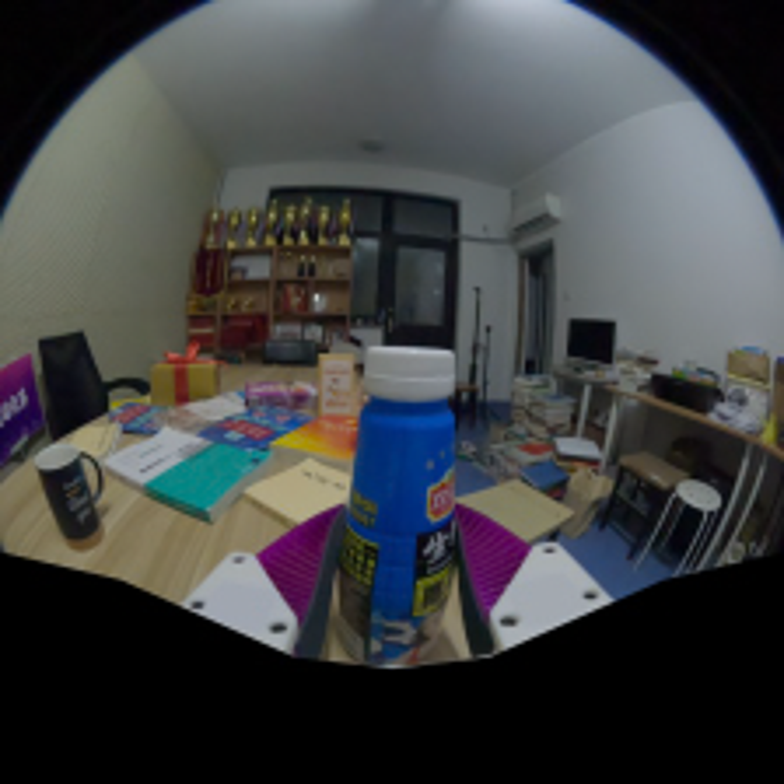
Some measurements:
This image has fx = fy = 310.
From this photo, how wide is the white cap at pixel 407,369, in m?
0.019 m
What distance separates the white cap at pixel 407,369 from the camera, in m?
0.110 m
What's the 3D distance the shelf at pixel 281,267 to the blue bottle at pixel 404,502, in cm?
336.7 cm
